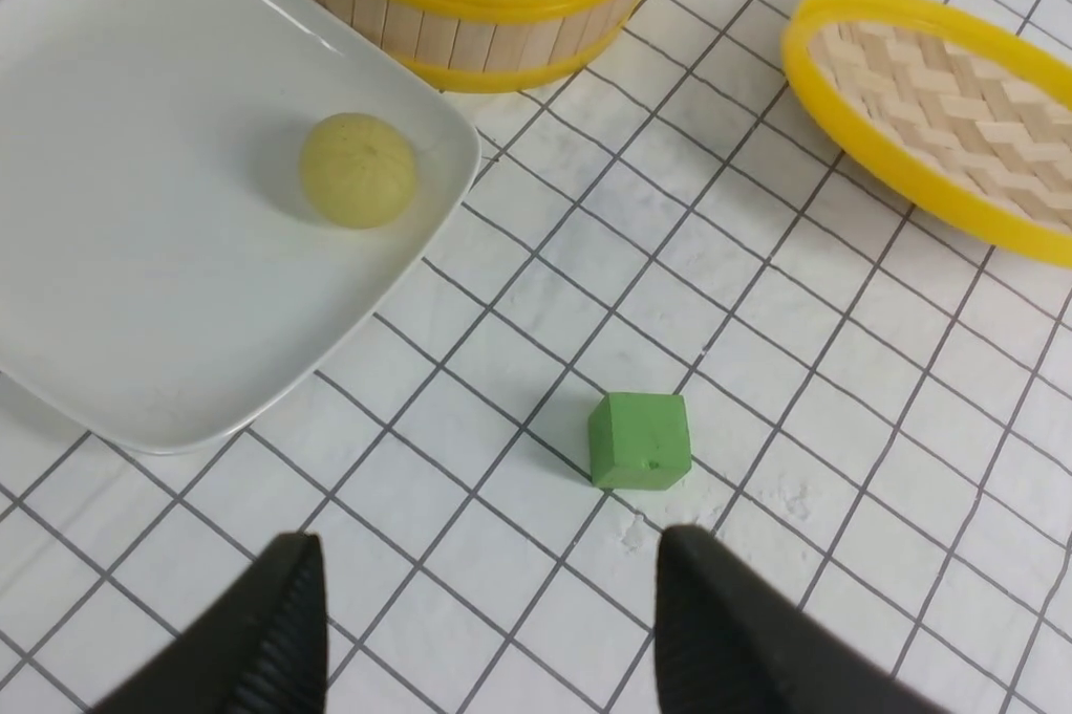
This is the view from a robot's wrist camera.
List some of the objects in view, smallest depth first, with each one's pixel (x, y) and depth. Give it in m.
green cube: [638, 440]; 0.402 m
yellow-green ball: [359, 171]; 0.431 m

